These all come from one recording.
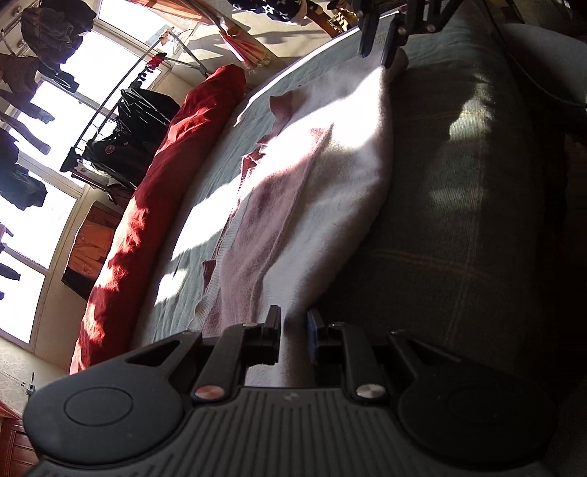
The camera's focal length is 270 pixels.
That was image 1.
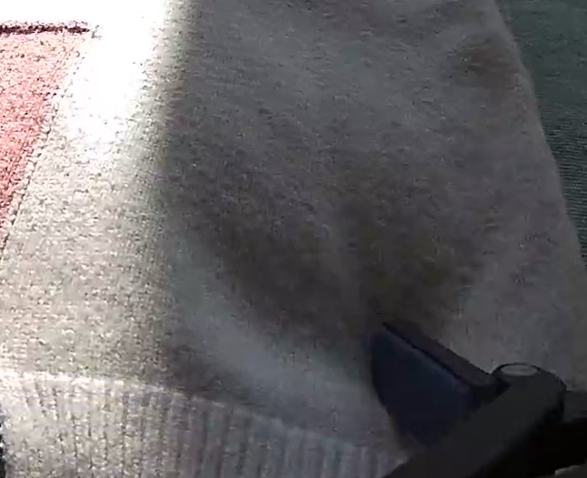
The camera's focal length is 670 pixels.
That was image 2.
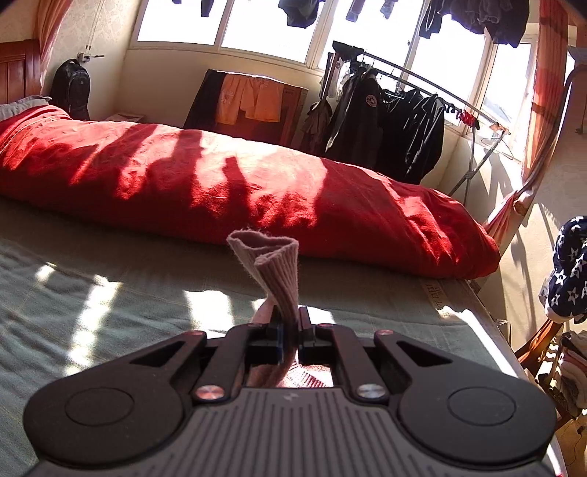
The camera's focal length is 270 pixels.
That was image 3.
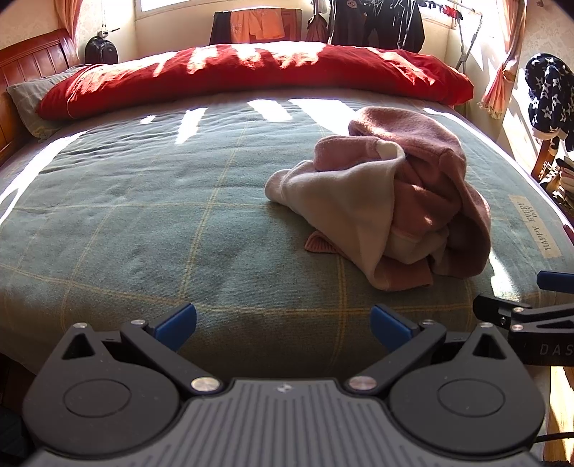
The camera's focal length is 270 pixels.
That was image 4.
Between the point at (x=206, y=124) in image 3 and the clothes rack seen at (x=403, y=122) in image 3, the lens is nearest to the point at (x=206, y=124) in image 3.
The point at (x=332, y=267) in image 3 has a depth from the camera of 24.4 in.
